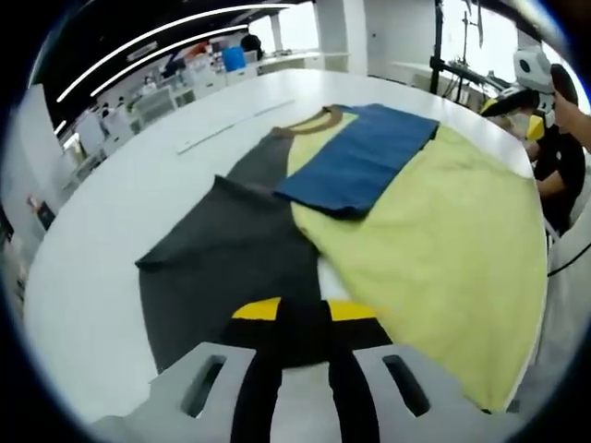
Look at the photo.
Operator: So how far away from us is the surface at (333, 241) in this picture, in millimetres?
Robot: 147
Operator: Check whether the surface at (204, 291) lies at a greater depth than the surface at (162, 119). True or false?
Robot: false
Operator: Find the depth of the surface at (283, 274). I need it in millimetres.
Robot: 137
Operator: Not the pixel distance, the real one: how far is the surface at (349, 89) from the surface at (283, 274), in millimetres?
Robot: 523
Operator: Of the surface at (395, 174) and the surface at (354, 291), is the latter farther from the camera? True or false?
Robot: false
Operator: Give me the depth of the surface at (349, 89). I need it in millimetres.
Robot: 450
Operator: I need the actual distance from the surface at (395, 174) to the surface at (162, 119), not the on-screen one. I need it in millimetres.
Robot: 895
